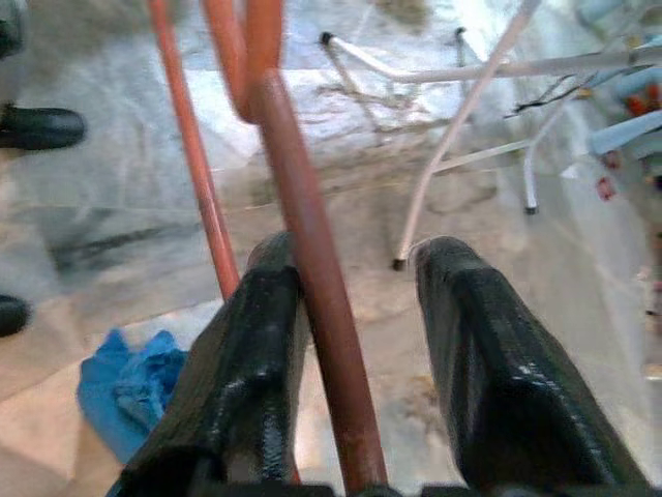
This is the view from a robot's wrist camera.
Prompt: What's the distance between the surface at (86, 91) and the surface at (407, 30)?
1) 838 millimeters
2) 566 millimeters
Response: 1

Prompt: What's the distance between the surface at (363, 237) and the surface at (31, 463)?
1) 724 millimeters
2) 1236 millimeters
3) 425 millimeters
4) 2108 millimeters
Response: 1

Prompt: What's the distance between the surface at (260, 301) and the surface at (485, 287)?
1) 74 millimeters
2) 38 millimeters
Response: 2

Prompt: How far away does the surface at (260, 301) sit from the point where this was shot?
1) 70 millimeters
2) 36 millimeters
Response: 1

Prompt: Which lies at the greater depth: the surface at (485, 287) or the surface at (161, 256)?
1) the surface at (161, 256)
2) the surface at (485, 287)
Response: 1

